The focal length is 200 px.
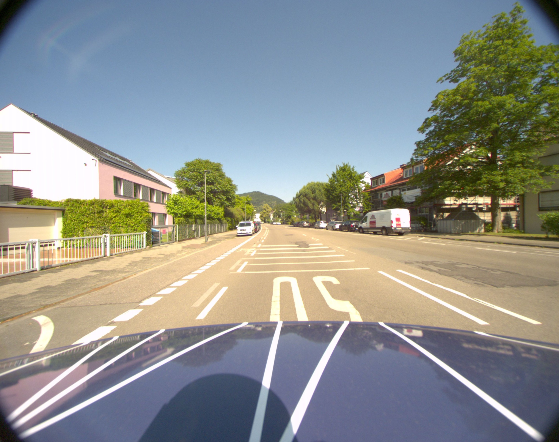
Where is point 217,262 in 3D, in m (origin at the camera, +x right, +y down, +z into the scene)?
(-2.71, 1.68, 8.44)

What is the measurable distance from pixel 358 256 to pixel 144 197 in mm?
23134

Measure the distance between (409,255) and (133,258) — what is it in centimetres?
1281

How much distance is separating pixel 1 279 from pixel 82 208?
283 inches

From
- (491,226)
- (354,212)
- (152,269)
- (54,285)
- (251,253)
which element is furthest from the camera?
(354,212)

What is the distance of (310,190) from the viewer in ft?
154

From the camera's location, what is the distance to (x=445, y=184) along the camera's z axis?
1856 cm

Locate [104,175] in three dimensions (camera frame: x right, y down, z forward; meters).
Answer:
(-14.47, -3.89, 16.09)

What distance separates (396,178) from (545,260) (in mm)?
29025

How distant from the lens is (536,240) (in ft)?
39.2

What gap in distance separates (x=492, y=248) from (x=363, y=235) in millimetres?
9607

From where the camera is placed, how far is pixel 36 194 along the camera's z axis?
15.0m

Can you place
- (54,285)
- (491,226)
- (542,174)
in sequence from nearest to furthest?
(54,285), (542,174), (491,226)

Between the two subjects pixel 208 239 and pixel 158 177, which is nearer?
pixel 208 239

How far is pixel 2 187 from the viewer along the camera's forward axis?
43.4 feet

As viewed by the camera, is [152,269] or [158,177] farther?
[158,177]

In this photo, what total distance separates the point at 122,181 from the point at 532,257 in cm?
2737

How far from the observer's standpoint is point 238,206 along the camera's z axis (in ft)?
162

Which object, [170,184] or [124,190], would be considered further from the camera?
[170,184]

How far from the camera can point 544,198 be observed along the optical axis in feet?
52.3

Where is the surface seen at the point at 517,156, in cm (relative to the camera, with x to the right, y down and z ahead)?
(1566, -437, 1295)

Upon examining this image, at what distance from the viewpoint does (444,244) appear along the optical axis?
1193 centimetres

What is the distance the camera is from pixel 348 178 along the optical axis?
3570cm
